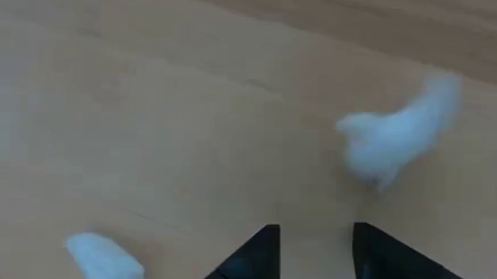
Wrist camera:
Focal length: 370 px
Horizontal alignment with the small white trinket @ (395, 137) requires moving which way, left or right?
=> Going by the photo, right.
